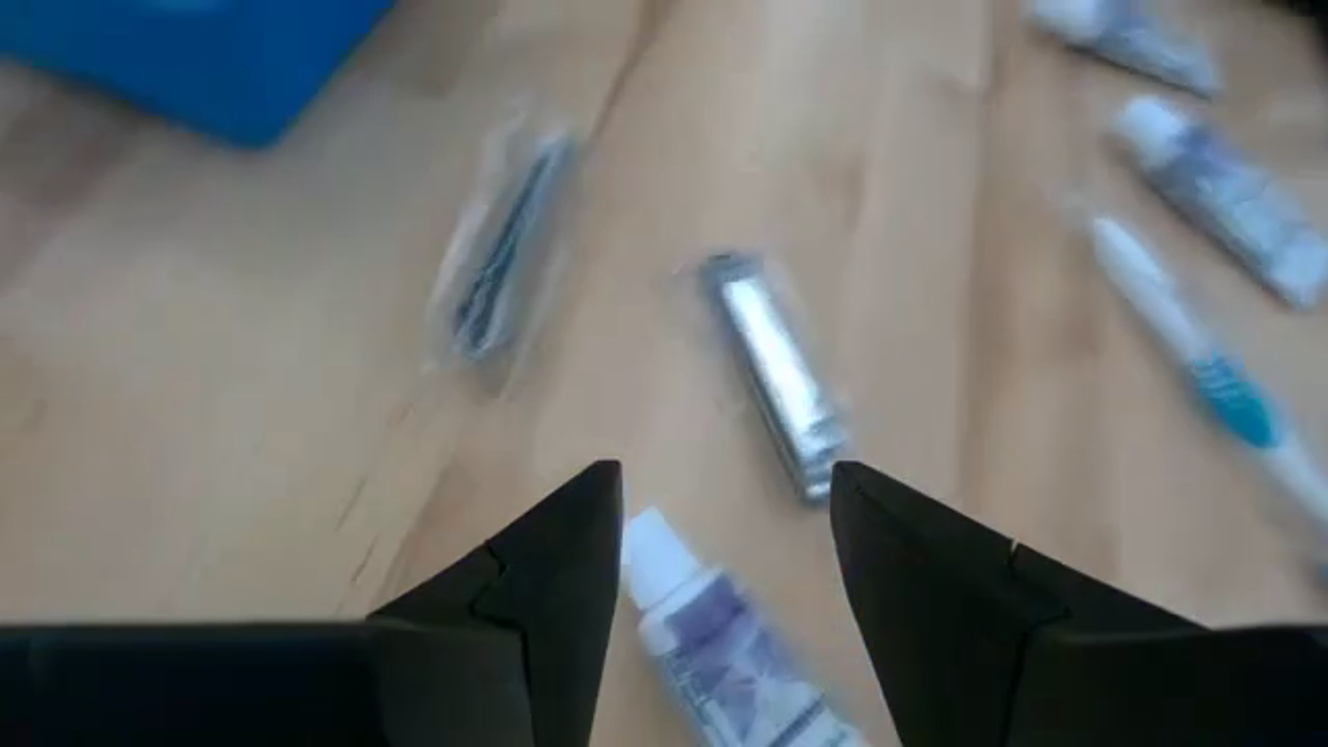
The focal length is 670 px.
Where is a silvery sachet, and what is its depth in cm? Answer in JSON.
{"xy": [772, 378], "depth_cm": 18.4}
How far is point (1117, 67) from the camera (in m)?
0.30
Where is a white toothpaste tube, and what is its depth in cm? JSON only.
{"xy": [716, 662], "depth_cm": 14.1}
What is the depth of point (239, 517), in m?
0.15
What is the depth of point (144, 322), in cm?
16.1
